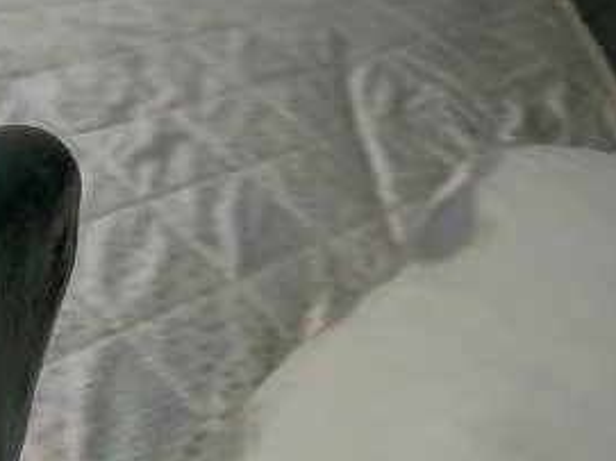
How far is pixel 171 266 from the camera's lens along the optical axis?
644 mm

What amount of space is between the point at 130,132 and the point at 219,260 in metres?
0.155

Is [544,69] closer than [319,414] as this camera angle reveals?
No

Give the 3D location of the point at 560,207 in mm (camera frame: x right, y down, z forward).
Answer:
(152, -14, 557)

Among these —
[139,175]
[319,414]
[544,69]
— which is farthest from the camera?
[544,69]

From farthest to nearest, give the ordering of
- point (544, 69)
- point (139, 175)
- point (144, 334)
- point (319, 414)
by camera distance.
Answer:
point (544, 69)
point (139, 175)
point (144, 334)
point (319, 414)

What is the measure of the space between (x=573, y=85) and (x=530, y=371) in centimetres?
65.4

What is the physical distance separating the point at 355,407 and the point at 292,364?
6.7 cm

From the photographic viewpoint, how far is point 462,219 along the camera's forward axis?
0.561 meters

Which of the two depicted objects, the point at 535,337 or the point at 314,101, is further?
the point at 314,101

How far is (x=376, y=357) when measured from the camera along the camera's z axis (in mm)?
448

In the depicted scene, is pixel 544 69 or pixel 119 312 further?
pixel 544 69

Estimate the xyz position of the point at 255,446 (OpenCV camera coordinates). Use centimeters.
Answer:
(-2.3, 9.4, 42.0)

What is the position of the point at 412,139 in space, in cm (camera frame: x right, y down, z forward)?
(9.7, -8.4, 84.8)

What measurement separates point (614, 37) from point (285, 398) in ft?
2.540

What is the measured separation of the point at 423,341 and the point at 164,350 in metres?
0.200

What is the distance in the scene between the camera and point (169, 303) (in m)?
0.618

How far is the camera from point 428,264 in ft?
1.677

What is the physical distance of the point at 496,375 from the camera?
1.386ft

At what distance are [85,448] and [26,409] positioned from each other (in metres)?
0.450

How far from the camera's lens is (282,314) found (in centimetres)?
63.8

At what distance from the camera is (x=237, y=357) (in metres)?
0.600

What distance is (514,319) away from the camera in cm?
45.6
